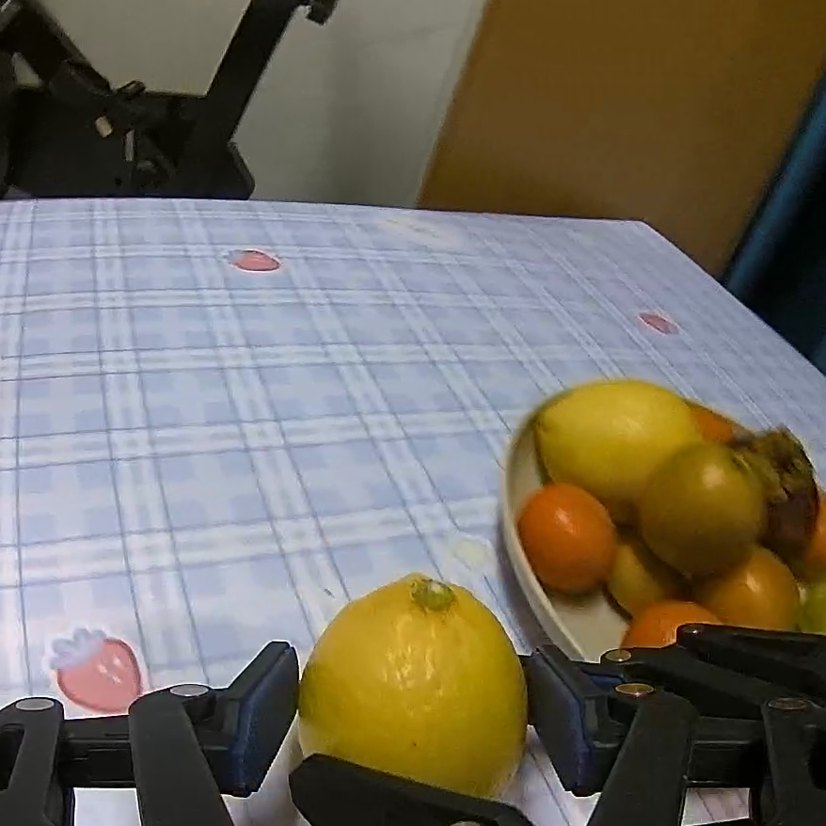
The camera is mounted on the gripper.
To grasp the small orange at (565, 529), the gripper must open about 31 mm.
A straight line from the small orange at (565, 529) to the lemon at (414, 686) would be 108 mm long.
Comparing the small orange at (565, 529) with the lemon at (414, 686), the object at greater depth is the small orange.
